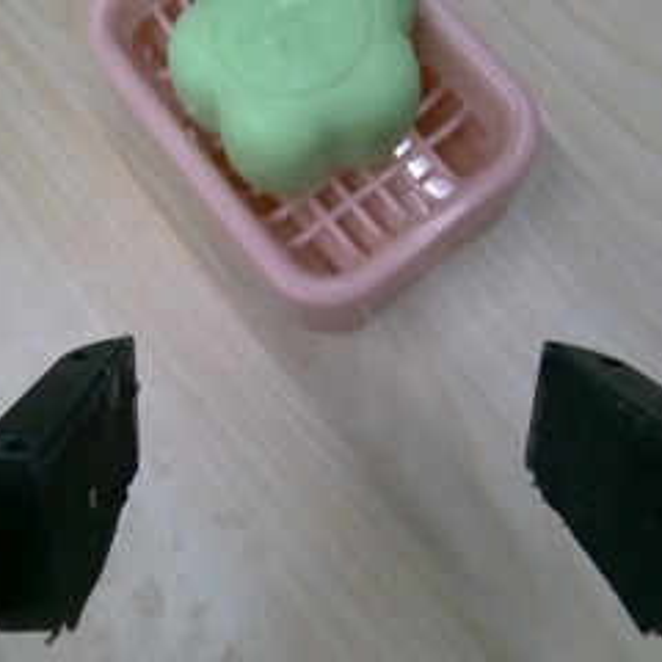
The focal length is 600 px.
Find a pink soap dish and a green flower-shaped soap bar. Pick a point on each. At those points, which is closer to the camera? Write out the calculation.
Pink soap dish: pixel (337, 244), depth ≈ 17.1 cm
Green flower-shaped soap bar: pixel (293, 70), depth ≈ 14.2 cm
Depths: 14.2 < 17.1
Closer to the camera: green flower-shaped soap bar
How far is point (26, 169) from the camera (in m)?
0.204
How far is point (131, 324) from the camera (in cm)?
19.1
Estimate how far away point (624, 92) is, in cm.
18.4
